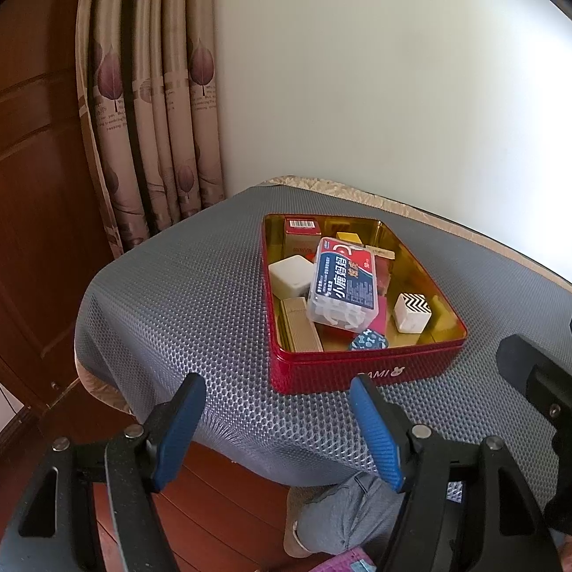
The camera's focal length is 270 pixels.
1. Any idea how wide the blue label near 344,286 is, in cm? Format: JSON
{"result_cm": 5.6}
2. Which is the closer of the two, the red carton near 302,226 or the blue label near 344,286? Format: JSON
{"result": "blue label"}
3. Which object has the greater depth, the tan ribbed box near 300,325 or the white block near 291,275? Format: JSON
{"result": "white block"}
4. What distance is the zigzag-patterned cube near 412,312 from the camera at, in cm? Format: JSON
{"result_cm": 24.6}
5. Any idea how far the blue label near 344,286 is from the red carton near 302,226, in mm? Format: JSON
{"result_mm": 139}
